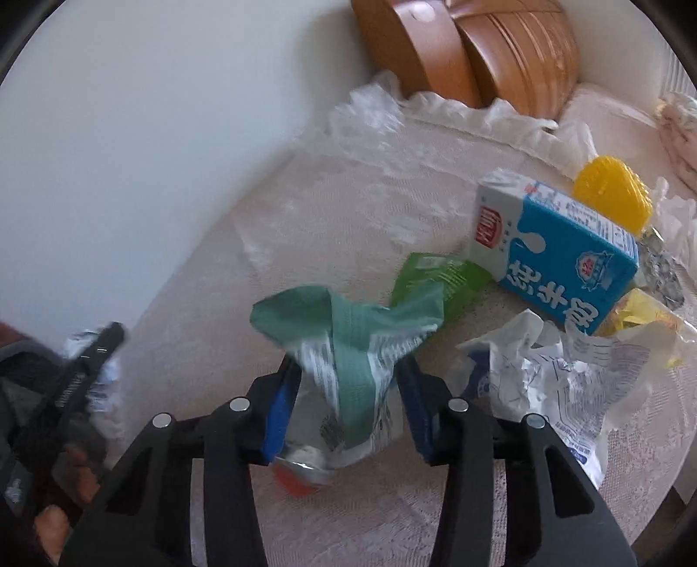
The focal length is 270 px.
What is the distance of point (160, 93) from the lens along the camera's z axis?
19.7cm

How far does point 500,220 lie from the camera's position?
13.0 centimetres

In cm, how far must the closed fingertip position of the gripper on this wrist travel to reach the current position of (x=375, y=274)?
9.3

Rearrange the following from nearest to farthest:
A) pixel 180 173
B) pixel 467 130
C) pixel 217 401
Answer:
pixel 217 401 → pixel 467 130 → pixel 180 173

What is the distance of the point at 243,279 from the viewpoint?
0.863 feet

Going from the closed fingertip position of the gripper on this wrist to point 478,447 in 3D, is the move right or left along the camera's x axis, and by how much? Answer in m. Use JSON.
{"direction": "right", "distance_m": 0.033}

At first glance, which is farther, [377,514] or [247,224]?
[247,224]

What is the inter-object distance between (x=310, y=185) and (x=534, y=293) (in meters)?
0.257

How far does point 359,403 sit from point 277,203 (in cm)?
27.2

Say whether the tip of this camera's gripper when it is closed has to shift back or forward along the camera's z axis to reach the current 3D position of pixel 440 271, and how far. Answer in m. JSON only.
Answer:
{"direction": "forward", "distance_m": 0.040}

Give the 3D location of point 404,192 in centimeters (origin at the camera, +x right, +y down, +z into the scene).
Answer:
(5.2, -8.9, 23.8)

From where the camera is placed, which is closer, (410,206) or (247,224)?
(410,206)

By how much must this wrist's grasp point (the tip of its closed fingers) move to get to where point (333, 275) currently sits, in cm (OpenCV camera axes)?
(-1.3, -4.6, 9.2)

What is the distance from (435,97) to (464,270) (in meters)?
0.286

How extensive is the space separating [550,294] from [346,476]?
0.169 metres

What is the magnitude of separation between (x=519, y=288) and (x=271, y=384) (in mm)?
147

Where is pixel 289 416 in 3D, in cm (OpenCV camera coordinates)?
(-2.1, 4.7, 8.8)

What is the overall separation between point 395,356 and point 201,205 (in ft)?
1.113

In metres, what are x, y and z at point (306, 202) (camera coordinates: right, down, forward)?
(-0.047, -0.093, 0.285)

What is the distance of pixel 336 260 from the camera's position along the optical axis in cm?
22.8

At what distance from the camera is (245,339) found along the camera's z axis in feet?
0.735

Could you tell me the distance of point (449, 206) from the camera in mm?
212

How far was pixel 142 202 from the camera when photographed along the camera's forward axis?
0.259 meters

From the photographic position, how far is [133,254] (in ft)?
0.927

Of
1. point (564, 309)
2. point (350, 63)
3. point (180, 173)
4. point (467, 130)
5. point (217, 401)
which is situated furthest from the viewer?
point (350, 63)

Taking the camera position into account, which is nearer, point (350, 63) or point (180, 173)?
point (180, 173)

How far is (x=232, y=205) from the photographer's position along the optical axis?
35.0cm
